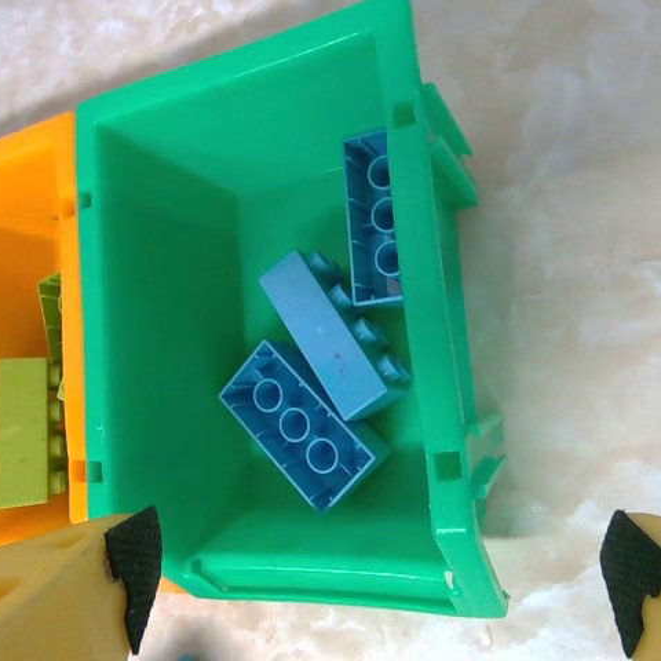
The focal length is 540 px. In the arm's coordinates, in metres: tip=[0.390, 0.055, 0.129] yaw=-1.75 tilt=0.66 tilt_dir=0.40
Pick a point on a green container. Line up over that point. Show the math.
Green container: at (143, 276)
Where the gripper would land: (445, 496)
Offset right in the picture: about -0.113 m
Offset up in the picture: about 0.066 m
Picture right, in the arm's axes = (cos(yaw), sin(yaw)) = (cos(-1.75), sin(-1.75)) = (-0.178, -0.984)
Picture up, in the arm's axes = (-sin(yaw), cos(yaw)) = (0.984, -0.178)
Move = offset right * picture right + offset up * picture up = -0.113 * (-0.178, -0.984) + 0.066 * (0.984, -0.178) = (0.085, 0.099) m
New position = tip + move = (0.390, 0.055) + (0.085, 0.099) = (0.475, 0.154) m
Distance to move = sqrt(0.085^2 + 0.099^2) = 0.130 m
Lined up already (within 0.02 m)? 0.130 >= 0.02, so no
